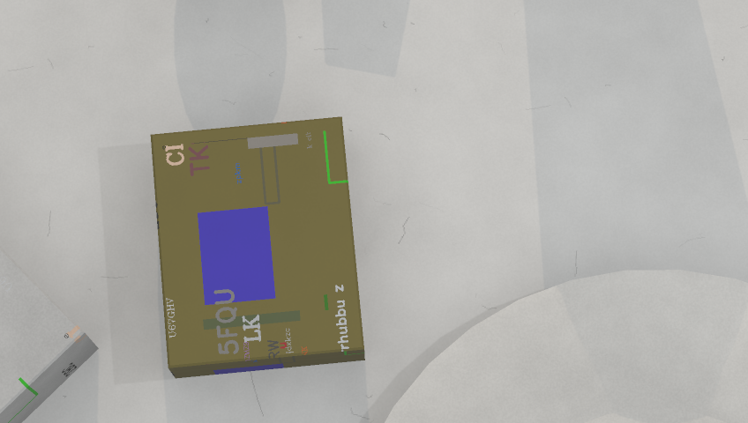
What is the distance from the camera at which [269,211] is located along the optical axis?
76.5 cm

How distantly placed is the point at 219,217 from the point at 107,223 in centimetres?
5.3

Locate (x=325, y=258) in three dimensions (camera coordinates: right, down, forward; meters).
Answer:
(-0.018, 0.017, 0.761)

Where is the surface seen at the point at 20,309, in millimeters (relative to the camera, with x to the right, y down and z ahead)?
(-127, 35, 746)

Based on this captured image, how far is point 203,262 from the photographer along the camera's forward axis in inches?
29.96

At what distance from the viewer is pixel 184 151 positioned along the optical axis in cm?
77.0

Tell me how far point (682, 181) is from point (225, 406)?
0.194 meters

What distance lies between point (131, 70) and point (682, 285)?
0.226 metres

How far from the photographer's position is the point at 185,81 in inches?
31.71

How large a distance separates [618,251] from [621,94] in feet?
0.203

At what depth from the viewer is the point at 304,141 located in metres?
0.771

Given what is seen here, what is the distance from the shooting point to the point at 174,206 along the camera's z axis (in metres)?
0.765

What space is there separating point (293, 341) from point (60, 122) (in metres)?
0.132

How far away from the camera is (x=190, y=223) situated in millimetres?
764

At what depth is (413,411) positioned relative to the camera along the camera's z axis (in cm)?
76.1

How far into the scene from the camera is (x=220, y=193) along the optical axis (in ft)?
2.515

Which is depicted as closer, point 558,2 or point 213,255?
point 213,255

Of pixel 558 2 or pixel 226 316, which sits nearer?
pixel 226 316

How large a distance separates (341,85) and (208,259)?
0.093 meters

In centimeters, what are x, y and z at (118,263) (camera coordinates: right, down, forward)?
(-9.7, 2.0, 79.0)
